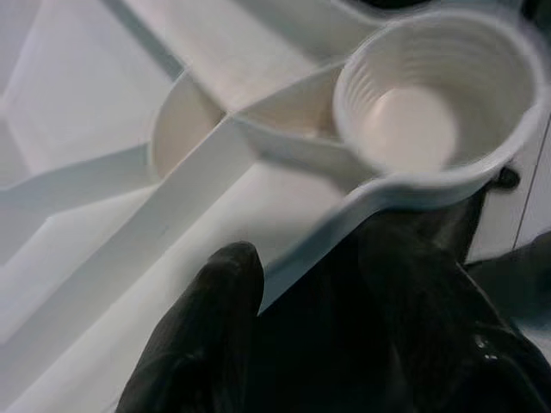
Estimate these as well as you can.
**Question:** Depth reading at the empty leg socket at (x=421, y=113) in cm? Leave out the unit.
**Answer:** 12.4

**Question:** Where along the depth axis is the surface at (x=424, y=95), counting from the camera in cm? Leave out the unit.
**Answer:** 12.6

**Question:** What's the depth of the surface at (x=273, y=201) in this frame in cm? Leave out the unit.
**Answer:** 13.9

